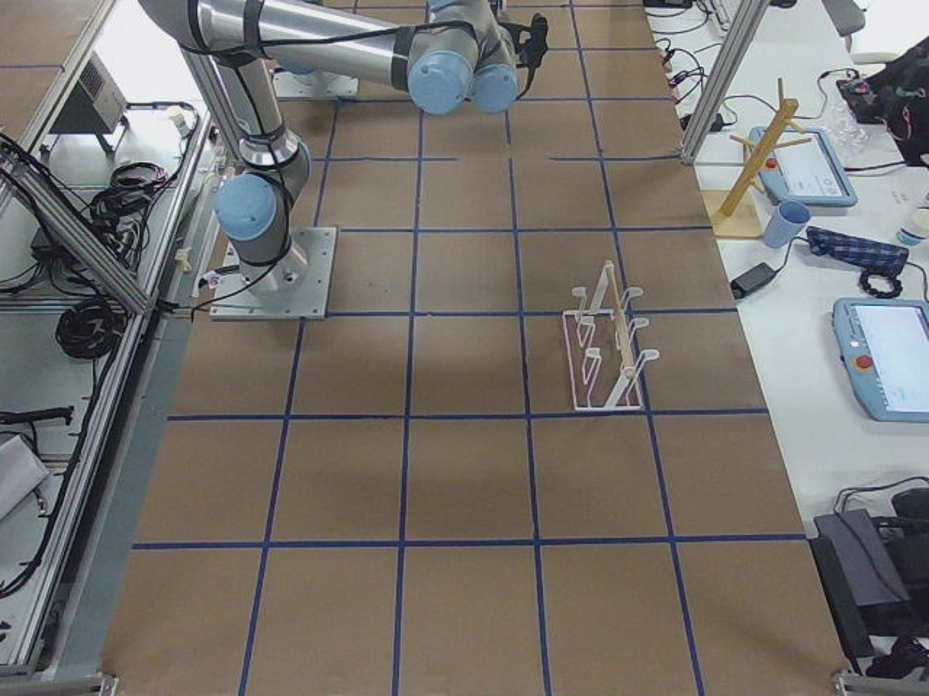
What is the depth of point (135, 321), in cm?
194.8
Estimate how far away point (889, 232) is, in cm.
137.6
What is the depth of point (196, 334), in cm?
115.4
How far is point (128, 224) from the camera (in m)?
2.136
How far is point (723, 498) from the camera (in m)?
0.977
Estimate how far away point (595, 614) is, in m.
0.887
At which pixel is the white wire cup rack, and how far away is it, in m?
(606, 361), 1.111 m
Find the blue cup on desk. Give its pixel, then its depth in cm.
(790, 216), 130.7 cm
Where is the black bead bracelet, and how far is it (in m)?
(864, 283), 1.306 m
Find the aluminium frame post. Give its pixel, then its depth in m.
(743, 28), 1.101 m
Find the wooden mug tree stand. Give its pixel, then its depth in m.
(735, 212), 1.398 m
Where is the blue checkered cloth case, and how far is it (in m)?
(851, 248), 1.306 m
